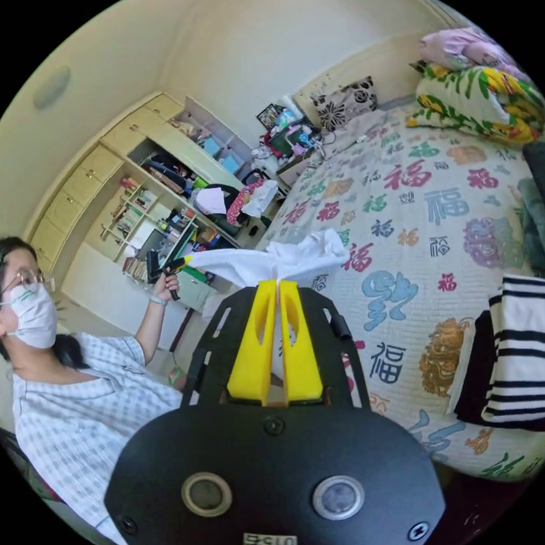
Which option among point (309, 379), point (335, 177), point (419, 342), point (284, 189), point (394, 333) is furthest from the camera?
point (284, 189)

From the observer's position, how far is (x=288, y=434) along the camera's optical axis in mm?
39

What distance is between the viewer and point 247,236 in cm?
244.6

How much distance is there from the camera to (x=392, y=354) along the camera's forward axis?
278 mm

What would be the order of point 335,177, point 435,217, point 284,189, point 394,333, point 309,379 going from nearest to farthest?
point 309,379
point 394,333
point 435,217
point 335,177
point 284,189

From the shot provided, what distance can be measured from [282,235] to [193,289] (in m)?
1.629

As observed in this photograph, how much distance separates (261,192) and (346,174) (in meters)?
0.840

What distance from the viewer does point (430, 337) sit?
0.240 meters

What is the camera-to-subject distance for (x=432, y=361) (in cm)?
21.4

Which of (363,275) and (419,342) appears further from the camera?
(363,275)

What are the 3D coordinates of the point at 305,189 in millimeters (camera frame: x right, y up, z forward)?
(199, 517, 1050)

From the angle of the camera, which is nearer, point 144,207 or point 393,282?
point 393,282

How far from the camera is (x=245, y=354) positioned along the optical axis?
0.069 meters

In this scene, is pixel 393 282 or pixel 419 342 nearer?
pixel 419 342

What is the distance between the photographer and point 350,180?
735 millimetres

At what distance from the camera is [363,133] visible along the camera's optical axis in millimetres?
895

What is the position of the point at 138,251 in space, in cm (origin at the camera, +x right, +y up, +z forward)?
(-174.7, 30.4, 199.2)

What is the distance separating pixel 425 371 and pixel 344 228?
0.489 metres

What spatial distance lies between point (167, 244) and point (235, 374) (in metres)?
2.319

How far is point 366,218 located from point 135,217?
8.407 ft

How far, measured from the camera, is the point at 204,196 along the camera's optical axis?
1.613 m

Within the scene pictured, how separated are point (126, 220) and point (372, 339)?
8.892 feet

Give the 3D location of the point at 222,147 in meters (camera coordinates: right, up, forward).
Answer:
(-0.733, 1.808, 2.244)
